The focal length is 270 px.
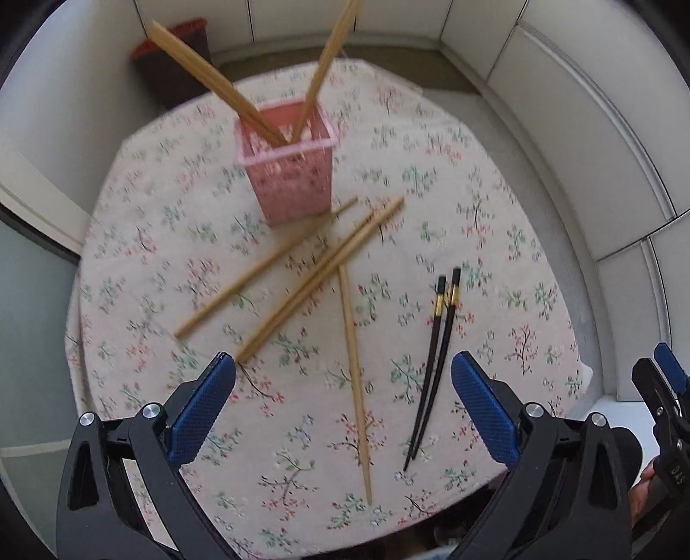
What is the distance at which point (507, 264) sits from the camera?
0.857ft

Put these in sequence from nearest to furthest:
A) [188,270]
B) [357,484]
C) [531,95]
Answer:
[357,484] < [188,270] < [531,95]

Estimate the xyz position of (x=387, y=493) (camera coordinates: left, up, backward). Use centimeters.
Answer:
(-4.0, -20.0, -18.9)

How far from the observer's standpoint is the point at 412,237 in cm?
26.1

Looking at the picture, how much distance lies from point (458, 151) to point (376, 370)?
0.29m

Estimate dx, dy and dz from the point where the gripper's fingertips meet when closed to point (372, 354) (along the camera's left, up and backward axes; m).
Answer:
(-0.024, -0.029, -0.096)

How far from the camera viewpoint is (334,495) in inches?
7.34

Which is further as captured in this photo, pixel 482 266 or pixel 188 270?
pixel 482 266

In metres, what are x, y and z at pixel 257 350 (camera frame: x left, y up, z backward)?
(0.078, -0.061, -0.221)

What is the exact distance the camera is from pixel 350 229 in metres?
0.26

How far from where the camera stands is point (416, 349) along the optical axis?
230 millimetres

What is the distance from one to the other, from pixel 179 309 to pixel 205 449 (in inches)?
5.53

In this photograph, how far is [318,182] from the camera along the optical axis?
20.8cm

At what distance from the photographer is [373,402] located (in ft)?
0.71

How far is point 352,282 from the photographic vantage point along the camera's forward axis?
0.24m

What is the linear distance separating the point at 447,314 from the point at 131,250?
1.172 feet

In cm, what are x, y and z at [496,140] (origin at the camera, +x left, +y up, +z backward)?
(-50.0, 46.9, -68.2)

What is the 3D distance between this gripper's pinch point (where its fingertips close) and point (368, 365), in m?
0.10

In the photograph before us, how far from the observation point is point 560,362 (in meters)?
0.23

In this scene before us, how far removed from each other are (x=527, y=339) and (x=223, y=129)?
0.45 m

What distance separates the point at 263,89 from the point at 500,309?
0.43 metres

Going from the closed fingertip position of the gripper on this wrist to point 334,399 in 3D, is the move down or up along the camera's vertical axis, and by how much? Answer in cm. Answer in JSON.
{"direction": "down", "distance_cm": 6.6}

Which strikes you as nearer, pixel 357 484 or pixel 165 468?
pixel 165 468

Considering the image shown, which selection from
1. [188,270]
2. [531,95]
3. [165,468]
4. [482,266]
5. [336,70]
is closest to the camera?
[165,468]

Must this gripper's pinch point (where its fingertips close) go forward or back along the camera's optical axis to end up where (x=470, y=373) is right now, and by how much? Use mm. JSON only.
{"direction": "back", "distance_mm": 45}

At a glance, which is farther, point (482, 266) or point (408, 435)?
point (482, 266)

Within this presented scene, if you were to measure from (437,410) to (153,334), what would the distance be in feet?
0.94
